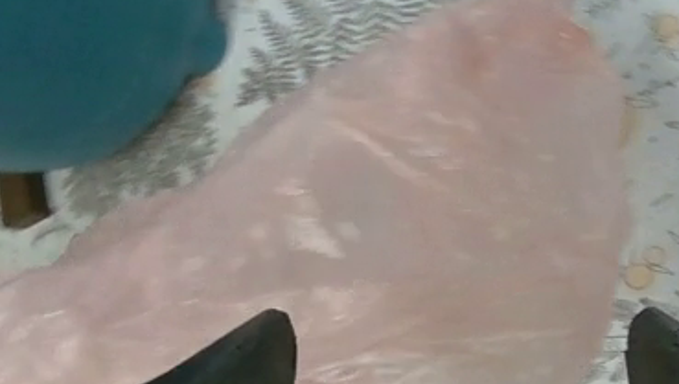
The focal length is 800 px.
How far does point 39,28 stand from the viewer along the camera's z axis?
14.22 inches

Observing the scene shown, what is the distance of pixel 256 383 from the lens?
0.123 metres

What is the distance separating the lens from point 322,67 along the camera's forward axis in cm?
42.0

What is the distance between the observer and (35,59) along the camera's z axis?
14.54 inches

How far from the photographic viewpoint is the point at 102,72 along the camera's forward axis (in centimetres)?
40.0

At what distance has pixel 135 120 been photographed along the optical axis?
439mm

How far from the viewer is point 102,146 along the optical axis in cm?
44.7

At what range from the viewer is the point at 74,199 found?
1.670 ft

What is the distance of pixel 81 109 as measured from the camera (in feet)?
1.337
